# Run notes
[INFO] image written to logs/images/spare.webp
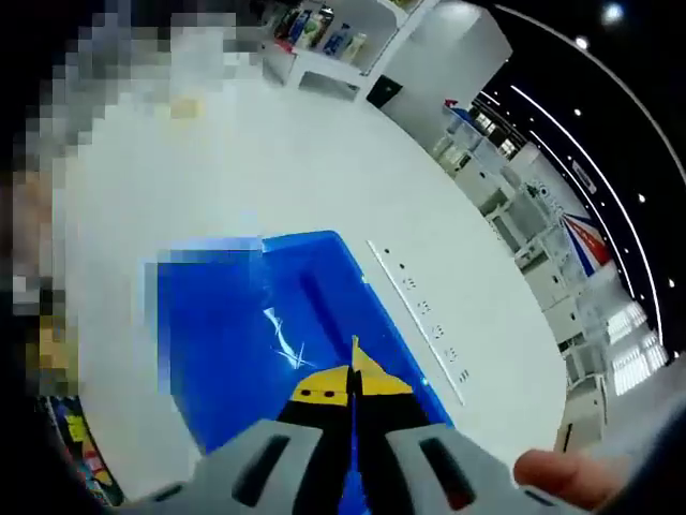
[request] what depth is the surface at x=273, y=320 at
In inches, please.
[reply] 8 inches
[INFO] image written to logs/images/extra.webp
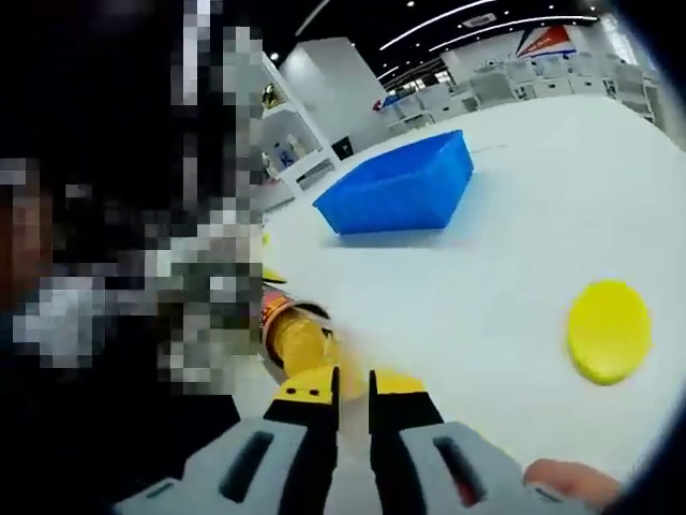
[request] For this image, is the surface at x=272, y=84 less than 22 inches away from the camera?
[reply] no
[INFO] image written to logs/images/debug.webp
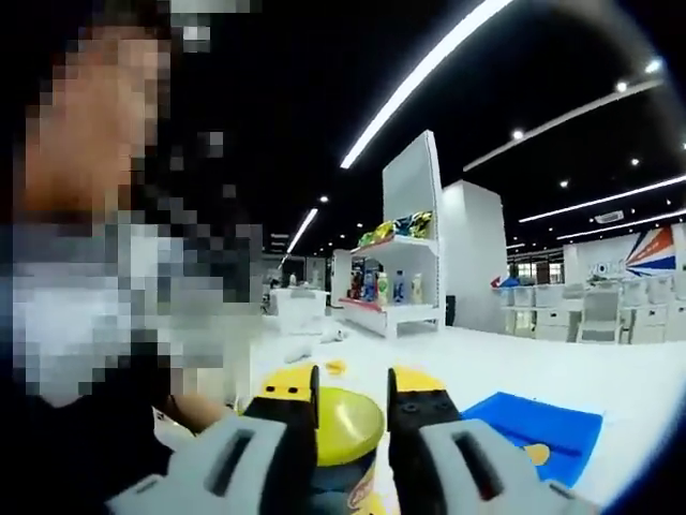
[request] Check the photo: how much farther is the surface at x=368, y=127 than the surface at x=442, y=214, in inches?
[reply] 27 inches
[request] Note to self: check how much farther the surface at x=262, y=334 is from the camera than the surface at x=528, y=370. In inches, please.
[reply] 23 inches
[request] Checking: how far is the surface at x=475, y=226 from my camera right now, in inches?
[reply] 108 inches
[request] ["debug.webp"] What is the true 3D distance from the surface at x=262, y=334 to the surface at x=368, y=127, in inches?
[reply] 80 inches
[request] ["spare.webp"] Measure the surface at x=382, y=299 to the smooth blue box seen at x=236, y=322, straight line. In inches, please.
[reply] 7 inches
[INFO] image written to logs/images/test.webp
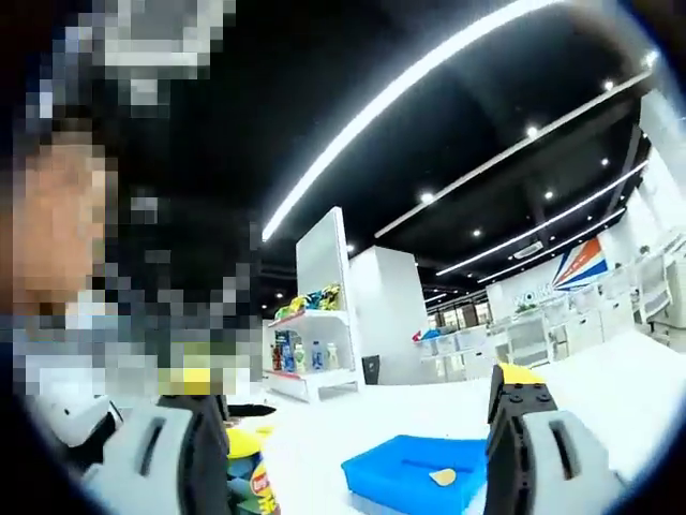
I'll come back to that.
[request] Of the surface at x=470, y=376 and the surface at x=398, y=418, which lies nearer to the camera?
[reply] the surface at x=398, y=418
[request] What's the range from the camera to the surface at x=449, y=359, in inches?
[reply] 96 inches
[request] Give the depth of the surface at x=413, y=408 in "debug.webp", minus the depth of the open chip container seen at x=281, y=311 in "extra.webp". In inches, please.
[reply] -4 inches
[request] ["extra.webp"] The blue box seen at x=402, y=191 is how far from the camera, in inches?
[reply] 9 inches
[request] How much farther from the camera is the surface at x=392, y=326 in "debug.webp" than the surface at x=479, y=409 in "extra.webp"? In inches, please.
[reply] 40 inches
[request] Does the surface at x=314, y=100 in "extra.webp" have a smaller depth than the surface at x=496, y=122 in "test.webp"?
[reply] no
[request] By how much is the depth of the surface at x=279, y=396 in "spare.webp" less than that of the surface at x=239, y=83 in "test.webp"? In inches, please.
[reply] 46 inches
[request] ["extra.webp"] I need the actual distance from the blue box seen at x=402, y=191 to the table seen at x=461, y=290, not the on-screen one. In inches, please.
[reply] 5 inches
